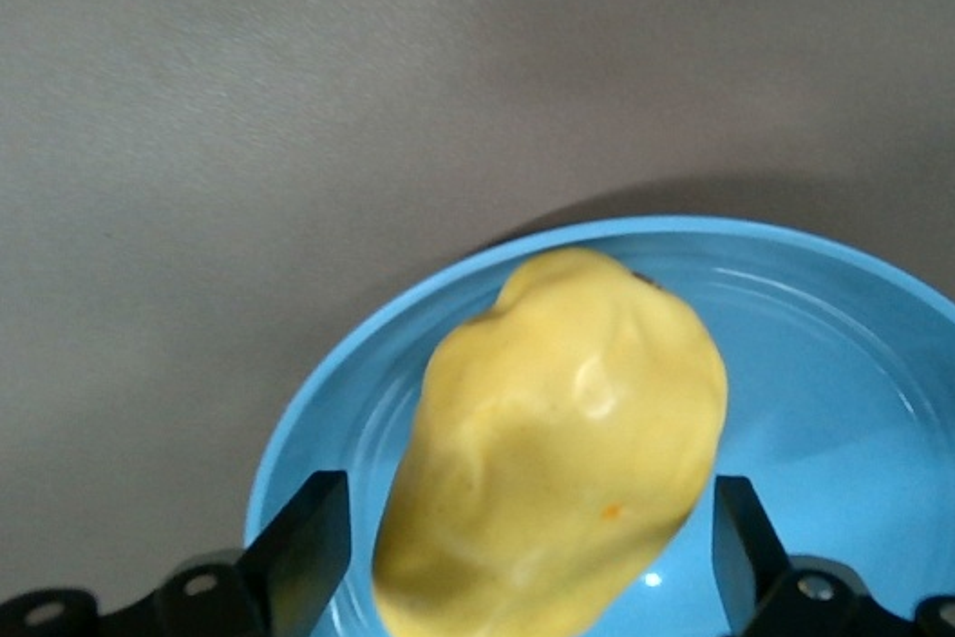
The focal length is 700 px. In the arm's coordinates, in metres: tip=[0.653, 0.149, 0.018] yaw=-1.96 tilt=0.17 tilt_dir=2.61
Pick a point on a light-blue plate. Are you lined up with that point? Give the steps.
Light-blue plate: pixel (894, 442)
Where the gripper would land: (537, 496)
Error right in the picture: about 0.088 m
Error up in the picture: about 0.006 m
Picture right, in the arm's axes = (cos(yaw), sin(yaw)) = (cos(-1.96), sin(-1.96)) = (-0.379, -0.925)
Picture up, in the arm's axes = (-sin(yaw), cos(yaw)) = (0.925, -0.379)
Move = error right * picture right + error up * picture up = 0.088 * (-0.379, -0.925) + 0.006 * (0.925, -0.379) = (-0.028, -0.084) m
Goal = tip + move = (0.653, 0.149) + (-0.028, -0.084) = (0.625, 0.065) m
Distance to move = sqrt((-0.028)^2 + (-0.084)^2) = 0.089 m
Lined up (within 0.02 m)? 0.089 >= 0.02, so no
